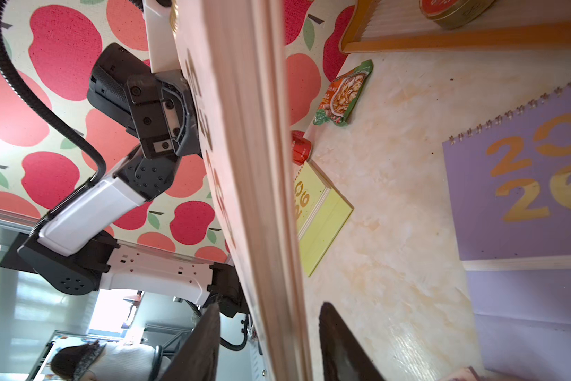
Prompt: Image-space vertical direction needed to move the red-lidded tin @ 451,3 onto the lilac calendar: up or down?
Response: Down.

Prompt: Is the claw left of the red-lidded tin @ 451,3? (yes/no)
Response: Yes.

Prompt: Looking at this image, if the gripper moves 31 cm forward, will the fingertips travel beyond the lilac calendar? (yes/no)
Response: Yes.

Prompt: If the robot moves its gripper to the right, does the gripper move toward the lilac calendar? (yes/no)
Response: Yes.

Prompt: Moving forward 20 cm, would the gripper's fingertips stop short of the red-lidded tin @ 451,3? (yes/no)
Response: Yes.

